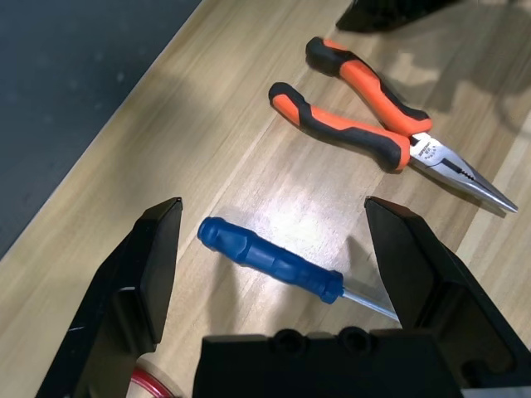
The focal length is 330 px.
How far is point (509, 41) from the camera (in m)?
0.21
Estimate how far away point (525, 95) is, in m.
0.20
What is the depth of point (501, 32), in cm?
21.3
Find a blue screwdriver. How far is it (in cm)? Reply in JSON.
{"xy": [270, 258], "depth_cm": 18.4}
